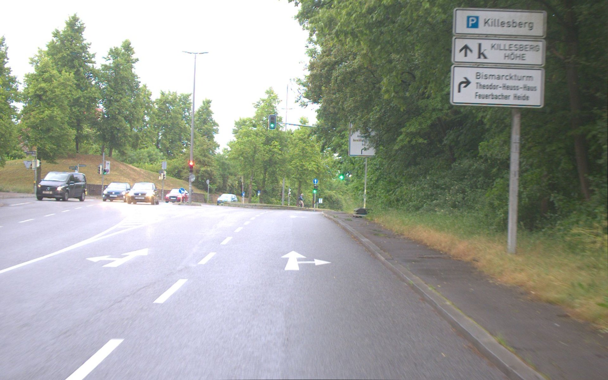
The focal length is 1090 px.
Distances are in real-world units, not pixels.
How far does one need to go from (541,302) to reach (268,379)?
5.24 m

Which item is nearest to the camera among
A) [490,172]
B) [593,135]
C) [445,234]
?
[593,135]

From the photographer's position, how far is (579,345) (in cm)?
932

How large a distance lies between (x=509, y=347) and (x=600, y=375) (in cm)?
128

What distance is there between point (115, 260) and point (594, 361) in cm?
1241

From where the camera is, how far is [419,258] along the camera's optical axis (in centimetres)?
1943

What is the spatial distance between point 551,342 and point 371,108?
22.4 m

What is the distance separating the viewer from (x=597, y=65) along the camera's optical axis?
797 inches

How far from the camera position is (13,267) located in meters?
17.3

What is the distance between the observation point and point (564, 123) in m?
23.3

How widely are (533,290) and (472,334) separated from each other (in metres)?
3.71

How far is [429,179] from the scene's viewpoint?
1463 inches

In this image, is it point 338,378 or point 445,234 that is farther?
point 445,234

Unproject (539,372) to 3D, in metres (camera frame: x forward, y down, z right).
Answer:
(8.06, 1.37, 1.77)

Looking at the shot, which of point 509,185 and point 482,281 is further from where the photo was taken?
point 509,185

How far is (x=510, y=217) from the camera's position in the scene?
78.8ft

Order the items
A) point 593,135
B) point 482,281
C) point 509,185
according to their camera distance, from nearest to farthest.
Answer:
1. point 482,281
2. point 593,135
3. point 509,185

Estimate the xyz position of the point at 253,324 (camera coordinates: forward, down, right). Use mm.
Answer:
(11197, 1413, -501)

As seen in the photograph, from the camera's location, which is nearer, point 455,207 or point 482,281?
point 482,281

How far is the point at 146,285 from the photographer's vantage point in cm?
1492

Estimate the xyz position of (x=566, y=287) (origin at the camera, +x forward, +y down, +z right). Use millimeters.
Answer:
(12508, 1158, 3043)

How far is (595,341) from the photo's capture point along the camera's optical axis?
31.0 feet

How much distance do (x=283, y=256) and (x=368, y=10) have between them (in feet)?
17.1
